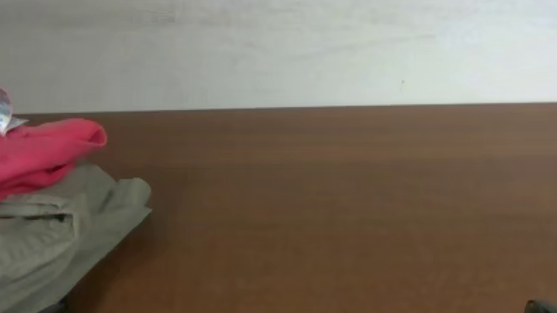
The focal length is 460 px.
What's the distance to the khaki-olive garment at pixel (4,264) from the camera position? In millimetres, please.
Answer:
279mm
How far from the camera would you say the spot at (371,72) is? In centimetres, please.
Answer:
60.7cm
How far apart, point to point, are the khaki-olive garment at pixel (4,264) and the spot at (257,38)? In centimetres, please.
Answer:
40.6cm
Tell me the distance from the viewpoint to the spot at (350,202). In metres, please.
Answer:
0.431m
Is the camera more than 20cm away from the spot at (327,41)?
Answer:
yes
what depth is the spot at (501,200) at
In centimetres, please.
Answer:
42.1cm
